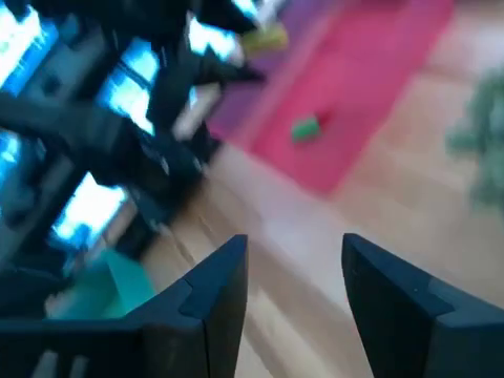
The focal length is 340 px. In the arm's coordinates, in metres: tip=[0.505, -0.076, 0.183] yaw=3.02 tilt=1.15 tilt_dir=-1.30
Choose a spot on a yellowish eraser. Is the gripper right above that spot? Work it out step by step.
Yellowish eraser: at (266, 40)
Where the gripper would land: (464, 347)
Error right in the picture ≈ -0.070 m
Error up in the picture ≈ 0.286 m
Picture right, in the arm's axes = (cos(yaw), sin(yaw)) = (cos(3.02), sin(3.02)) = (-0.993, 0.121)
Picture up, in the arm's axes = (-sin(yaw), cos(yaw)) = (-0.121, -0.993)
Move = error right · picture right + error up · picture up = -0.070 · (-0.993, 0.121) + 0.286 · (-0.121, -0.993) = (0.035, -0.292) m
Goal = tip + move = (0.505, -0.076) + (0.035, -0.292) = (0.540, -0.368) m
Distance to move = √(0.035² + (-0.292)²) = 0.294 m
Lined up (within 0.02 m)? 0.294 ≥ 0.02, so no
